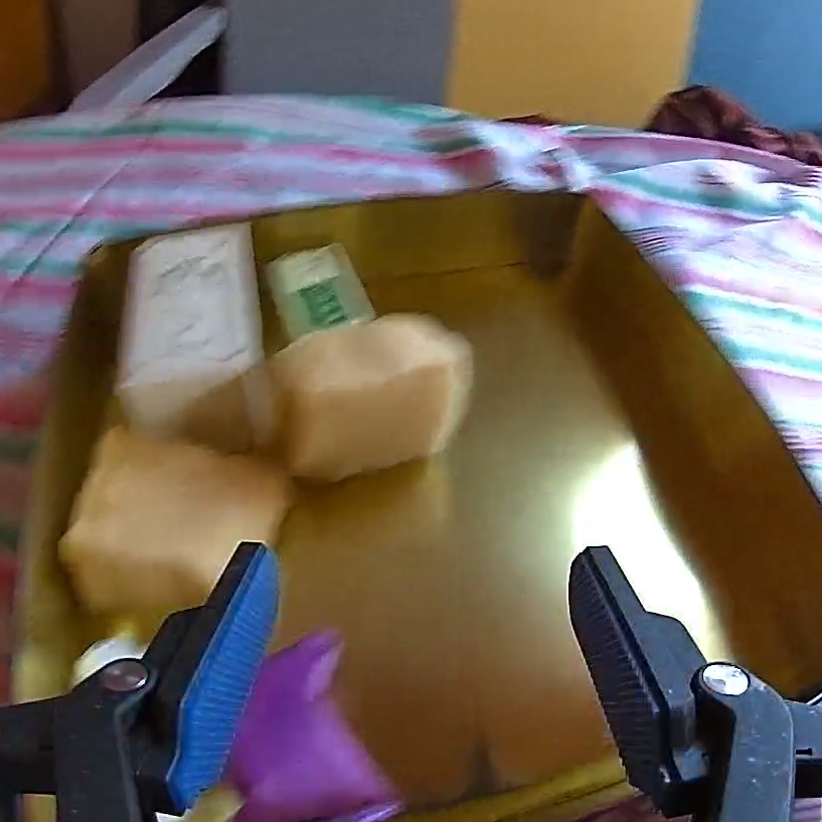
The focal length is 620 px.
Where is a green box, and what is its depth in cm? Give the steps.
Pixel: (321, 290)
Endpoints: (272, 303), (358, 278)
Apparent span = √((358 - 272)² + (303 - 278)²) = 90 px
Real span ≈ 4.2 cm
Depth = focal length × real span / apparent span = 620 × 4.2 / 90 = 28.9 cm
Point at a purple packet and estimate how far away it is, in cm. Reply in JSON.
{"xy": [306, 755], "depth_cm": 14.7}
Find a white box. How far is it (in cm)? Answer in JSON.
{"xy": [195, 315], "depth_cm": 23.7}
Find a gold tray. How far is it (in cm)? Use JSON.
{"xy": [728, 380], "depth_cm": 24.3}
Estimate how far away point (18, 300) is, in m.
0.32
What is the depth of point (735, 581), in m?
0.23
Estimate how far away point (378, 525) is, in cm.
23.7
